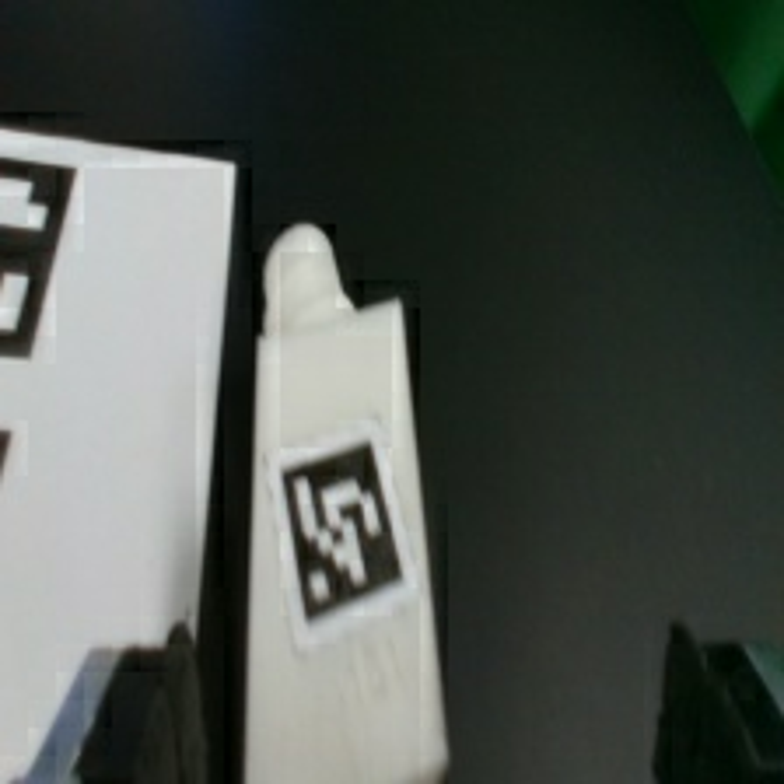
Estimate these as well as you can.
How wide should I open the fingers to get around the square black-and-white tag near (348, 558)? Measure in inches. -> 0.9 in.
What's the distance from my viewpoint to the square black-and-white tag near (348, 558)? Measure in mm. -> 108 mm.
